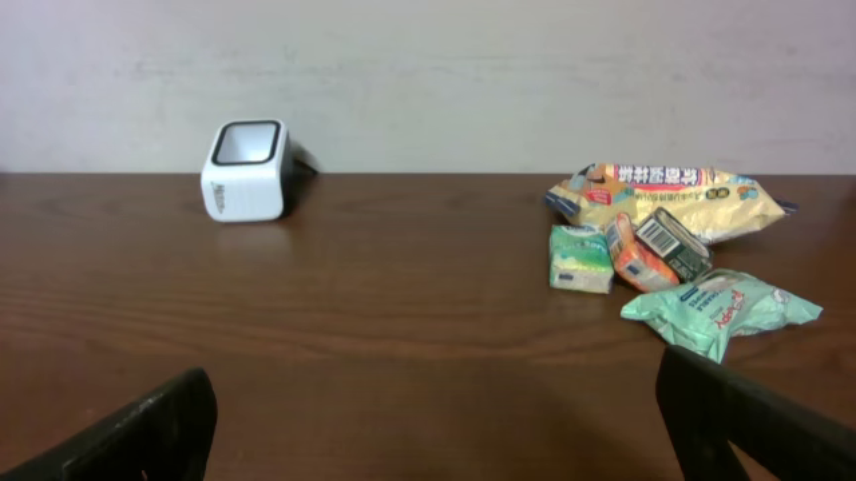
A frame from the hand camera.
Question: If a robot told to pick up whichever of the white barcode scanner or the mint-green packet at column 581, row 261 is on the left grabbed the wrong one, which did it grab?
Answer: the mint-green packet

Question: In the camera's image, would moving the mint-green packet at column 581, row 261 straight to the right head it toward the white barcode scanner?
Answer: no

Question: In pixel coordinates where y counts downward from the top row, which of the white barcode scanner or the mint-green packet at column 581, row 261 has the larger y value?
Answer: the mint-green packet

Question: The yellow snack bag at column 717, row 201 lands on which side, left or right, if the image is flipped side-to-side?
Answer: left

Question: Does the yellow snack bag at column 717, row 201 appear somewhere other than right of the photo's centre?
Answer: no

